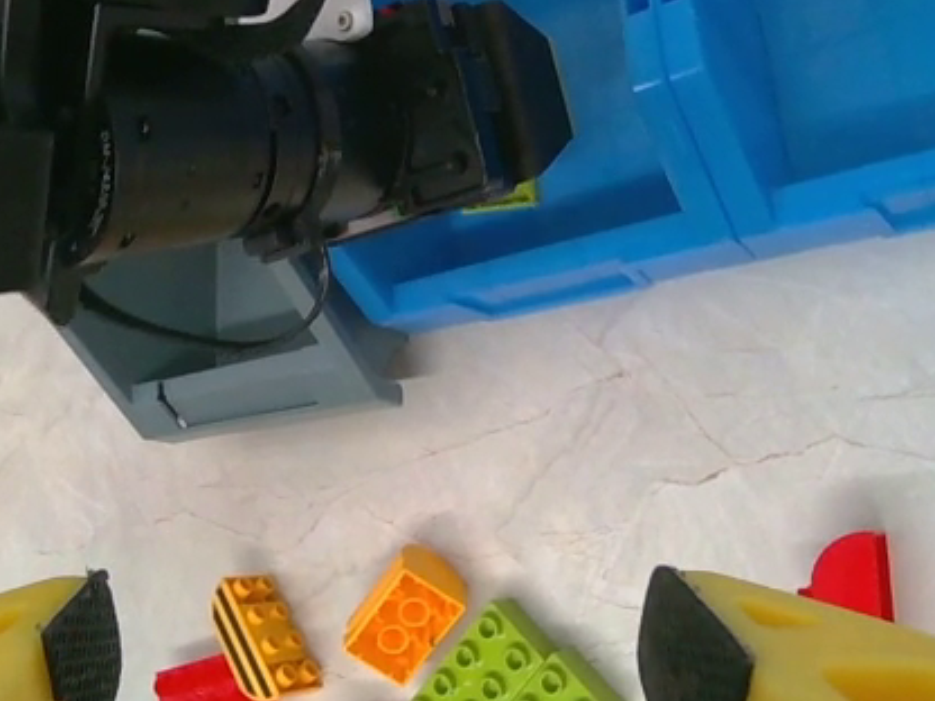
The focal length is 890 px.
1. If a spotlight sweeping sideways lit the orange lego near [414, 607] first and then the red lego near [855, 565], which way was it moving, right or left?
right
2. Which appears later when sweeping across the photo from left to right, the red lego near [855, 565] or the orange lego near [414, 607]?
the red lego
